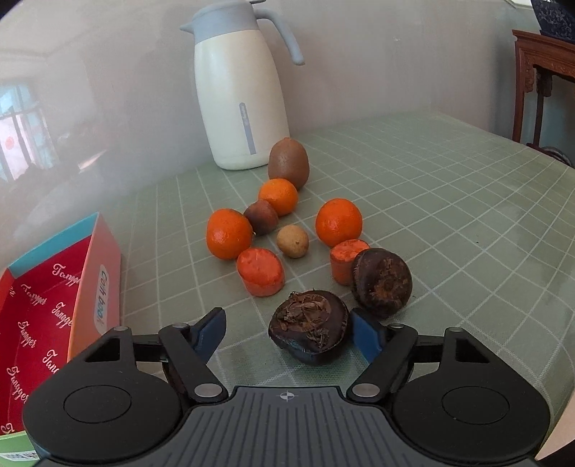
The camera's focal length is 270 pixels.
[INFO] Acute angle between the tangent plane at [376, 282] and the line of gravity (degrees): 52
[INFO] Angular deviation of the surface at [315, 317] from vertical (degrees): 71
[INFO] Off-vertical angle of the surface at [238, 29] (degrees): 13
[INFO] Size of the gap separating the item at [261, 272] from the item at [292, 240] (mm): 17
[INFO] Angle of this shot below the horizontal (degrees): 36
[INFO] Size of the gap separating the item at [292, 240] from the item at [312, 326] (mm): 59
